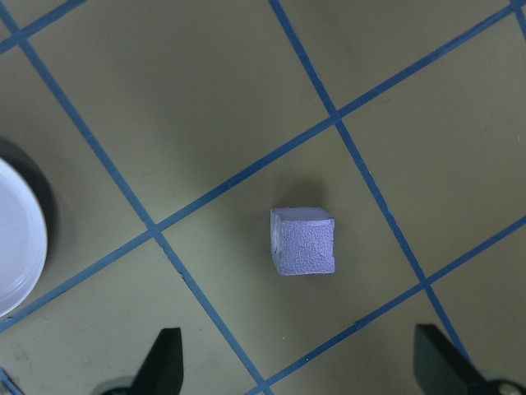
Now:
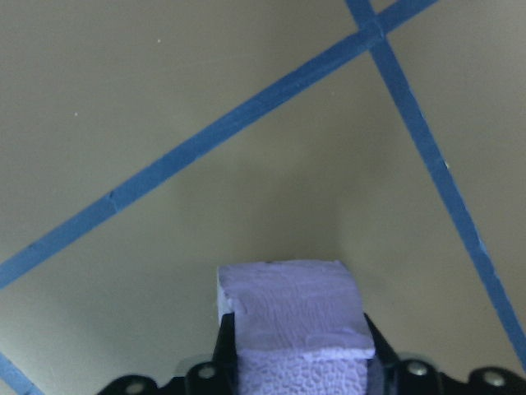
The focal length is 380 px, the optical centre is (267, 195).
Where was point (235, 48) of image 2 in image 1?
[281, 124]
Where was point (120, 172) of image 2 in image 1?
[232, 171]
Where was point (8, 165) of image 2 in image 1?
[189, 168]
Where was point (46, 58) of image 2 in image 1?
[209, 127]
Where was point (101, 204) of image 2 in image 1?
[224, 185]
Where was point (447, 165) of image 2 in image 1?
[370, 172]
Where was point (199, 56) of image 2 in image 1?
[266, 126]
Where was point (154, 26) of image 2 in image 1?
[250, 115]
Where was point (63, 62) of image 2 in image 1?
[215, 128]
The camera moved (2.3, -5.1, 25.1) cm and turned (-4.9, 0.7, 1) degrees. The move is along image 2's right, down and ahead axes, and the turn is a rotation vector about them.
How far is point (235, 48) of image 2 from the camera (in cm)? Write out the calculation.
Same point in image 1: (281, 124)
Lens distortion: small
With the camera's turn undone = (281, 124) rotated by (4.9, -0.7, -1) degrees = (275, 90)
Shift in y = 90 - 48 = 42 px
Pixels from centre = 90 - 195 = -105 px
Depth = (focal length * move down - pixels from centre * move ahead) / shift = (380 * (-5.1) - (-105) * 25.1) / 42 = (-1938 - (-2635.5)) / 42 = 697.5 / 42 = 16.6 cm
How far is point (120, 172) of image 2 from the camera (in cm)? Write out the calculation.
Same point in image 1: (232, 171)
Lens distortion: small
With the camera's turn undone = (232, 171) rotated by (4.9, -0.7, -1) degrees = (226, 139)
Shift in x = 226 - 120 = 106 px
Pixels from centre = 226 - 267 = -41 px
Depth = (focal length * move right - pixels from centre * move ahead) / shift = (380 * 2.3 - (-41) * 25.1) / 106 = (874 - (-1029.1)) / 106 = 1903.1 / 106 = 18.0 cm
